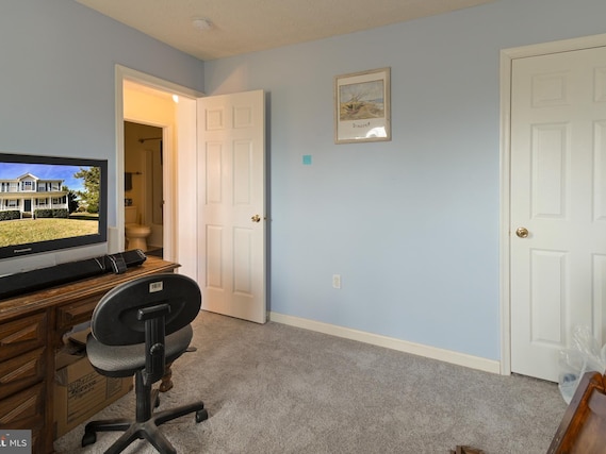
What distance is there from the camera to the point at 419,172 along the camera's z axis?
2.61m

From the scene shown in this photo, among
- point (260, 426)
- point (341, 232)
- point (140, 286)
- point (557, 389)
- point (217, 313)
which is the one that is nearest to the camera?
point (140, 286)

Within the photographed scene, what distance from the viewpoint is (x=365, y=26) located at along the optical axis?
2663 mm

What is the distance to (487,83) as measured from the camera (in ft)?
7.74

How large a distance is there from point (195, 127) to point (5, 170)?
1.82 meters

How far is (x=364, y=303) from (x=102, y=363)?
6.39ft

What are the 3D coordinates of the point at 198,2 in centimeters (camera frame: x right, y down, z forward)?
(-68, -147, 231)

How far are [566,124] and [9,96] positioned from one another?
10.7 ft

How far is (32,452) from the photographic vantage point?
4.96 ft

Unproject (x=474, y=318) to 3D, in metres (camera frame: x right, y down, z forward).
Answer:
(1.20, 0.64, 2.51)

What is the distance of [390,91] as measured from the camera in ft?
8.72

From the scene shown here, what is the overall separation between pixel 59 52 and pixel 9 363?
1.84m

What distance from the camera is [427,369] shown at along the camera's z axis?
2.46 m

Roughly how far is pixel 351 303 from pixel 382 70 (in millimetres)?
1839

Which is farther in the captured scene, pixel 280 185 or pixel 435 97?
pixel 280 185

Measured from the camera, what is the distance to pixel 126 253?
221cm

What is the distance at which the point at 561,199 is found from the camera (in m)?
2.22

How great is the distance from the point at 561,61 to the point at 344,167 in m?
1.51

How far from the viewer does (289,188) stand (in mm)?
3145

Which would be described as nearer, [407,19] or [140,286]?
[140,286]

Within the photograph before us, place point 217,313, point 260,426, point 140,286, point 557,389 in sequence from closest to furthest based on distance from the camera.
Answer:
1. point 140,286
2. point 260,426
3. point 557,389
4. point 217,313

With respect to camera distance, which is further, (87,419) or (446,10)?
(446,10)

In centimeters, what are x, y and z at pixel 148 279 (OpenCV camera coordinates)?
(-61, 21, 140)
